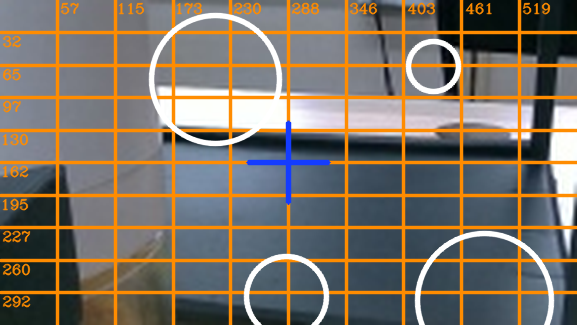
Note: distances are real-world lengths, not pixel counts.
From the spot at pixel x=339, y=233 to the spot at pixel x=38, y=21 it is 21.5 centimetres.
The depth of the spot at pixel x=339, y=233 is 29.3 centimetres.
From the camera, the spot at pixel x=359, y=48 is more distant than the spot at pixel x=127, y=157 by 154.9 centimetres.
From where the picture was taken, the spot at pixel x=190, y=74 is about 181.0 centimetres away.
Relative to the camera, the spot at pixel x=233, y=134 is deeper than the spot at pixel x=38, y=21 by 33.3 centimetres.
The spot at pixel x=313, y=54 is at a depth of 169.5 centimetres.
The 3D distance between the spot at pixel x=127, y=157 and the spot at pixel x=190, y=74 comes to 173.3 centimetres.
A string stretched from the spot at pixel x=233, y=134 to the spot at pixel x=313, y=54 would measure 129.8 centimetres.
